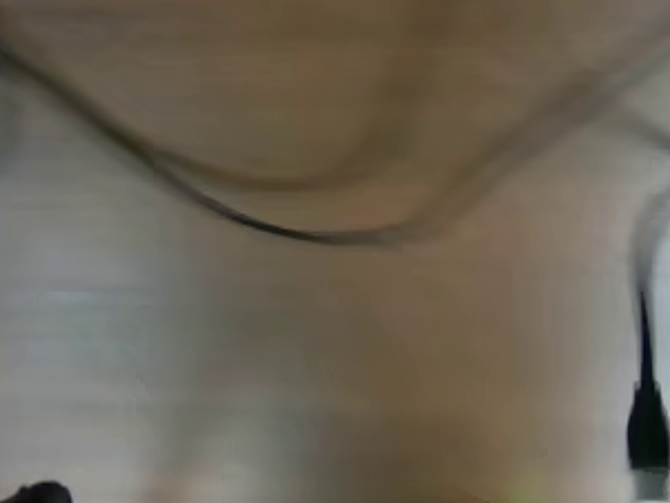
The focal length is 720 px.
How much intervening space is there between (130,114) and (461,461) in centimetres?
20.2

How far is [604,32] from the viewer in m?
0.193

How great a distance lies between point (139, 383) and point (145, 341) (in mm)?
30

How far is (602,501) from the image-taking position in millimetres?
321

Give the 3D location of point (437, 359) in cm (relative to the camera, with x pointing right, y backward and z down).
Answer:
(4.2, -28.5, 4.3)

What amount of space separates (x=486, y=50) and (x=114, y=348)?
0.670 ft

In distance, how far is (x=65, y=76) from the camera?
0.241 meters

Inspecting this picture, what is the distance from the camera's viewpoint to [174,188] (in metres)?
0.260

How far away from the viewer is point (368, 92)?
0.725 ft

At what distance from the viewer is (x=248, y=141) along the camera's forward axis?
24.2 cm

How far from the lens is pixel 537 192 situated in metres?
0.229

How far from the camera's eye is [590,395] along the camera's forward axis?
280 millimetres

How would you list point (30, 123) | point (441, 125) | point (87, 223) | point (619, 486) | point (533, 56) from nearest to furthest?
point (533, 56) → point (441, 125) → point (30, 123) → point (87, 223) → point (619, 486)

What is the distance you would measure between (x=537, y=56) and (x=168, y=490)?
29.1 centimetres

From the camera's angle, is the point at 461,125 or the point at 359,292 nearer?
the point at 461,125

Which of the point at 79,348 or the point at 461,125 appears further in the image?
the point at 79,348

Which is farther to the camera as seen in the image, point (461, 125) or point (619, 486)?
point (619, 486)

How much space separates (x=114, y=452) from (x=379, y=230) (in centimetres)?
20.1

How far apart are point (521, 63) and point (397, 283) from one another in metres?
0.095

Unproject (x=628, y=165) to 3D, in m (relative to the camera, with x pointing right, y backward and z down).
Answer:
(0.092, -0.216, -0.027)

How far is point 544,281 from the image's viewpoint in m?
0.250

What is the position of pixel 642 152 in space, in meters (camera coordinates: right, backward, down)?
(0.095, -0.212, -0.031)

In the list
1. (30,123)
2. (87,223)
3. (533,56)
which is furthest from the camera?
(87,223)
